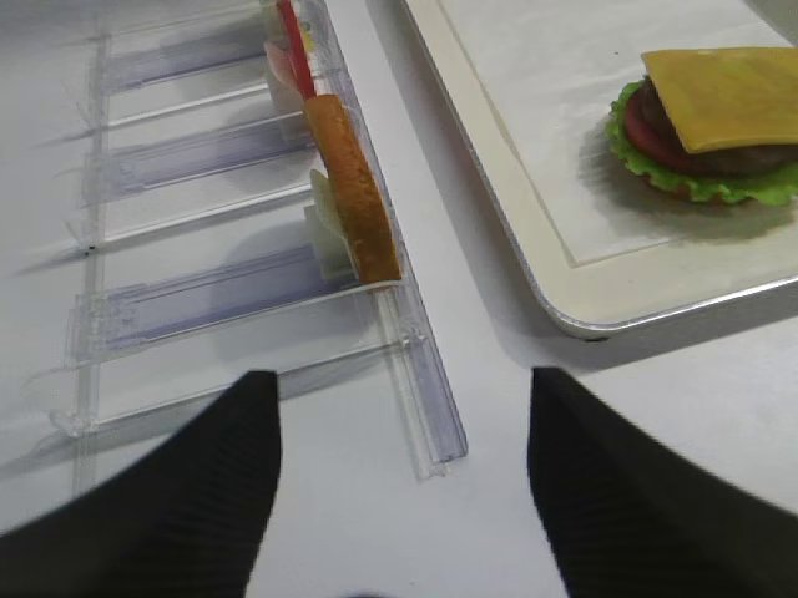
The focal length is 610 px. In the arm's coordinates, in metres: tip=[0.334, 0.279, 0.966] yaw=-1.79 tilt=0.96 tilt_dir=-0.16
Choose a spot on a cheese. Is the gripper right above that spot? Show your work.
Cheese: at (727, 99)
Going straight down, the gripper lands at: (432, 553)
Offset right in the image ≈ 0.163 m
Offset up in the image ≈ 0.206 m
Image right, in the arm's axes = (cos(yaw), sin(yaw)) = (cos(-1.79), sin(-1.79)) = (-0.217, -0.976)
Image up, in the arm's axes = (-sin(yaw), cos(yaw)) = (0.976, -0.217)
Move = offset right × image right + offset up × image up = 0.163 × (-0.217, -0.976) + 0.206 × (0.976, -0.217) = (0.166, -0.204) m
Target = tip + move = (0.334, 0.279) + (0.166, -0.204) = (0.500, 0.075) m
Length of the move = √(0.166² + (-0.204)²) = 0.263 m
Lined up (within 0.02 m)? 0.263 ≥ 0.02, so no
